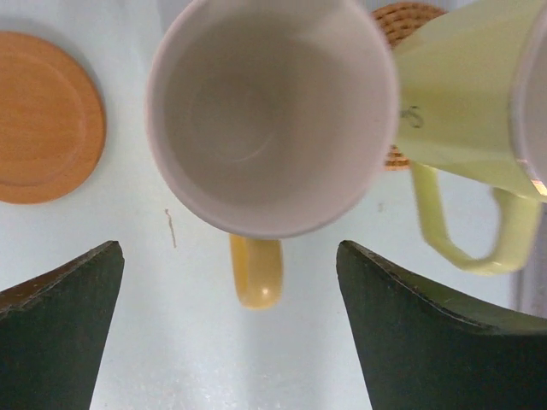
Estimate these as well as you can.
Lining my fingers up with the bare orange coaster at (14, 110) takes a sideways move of five inches left.
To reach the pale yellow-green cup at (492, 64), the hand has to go right.
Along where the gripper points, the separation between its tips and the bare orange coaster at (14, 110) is three inches.
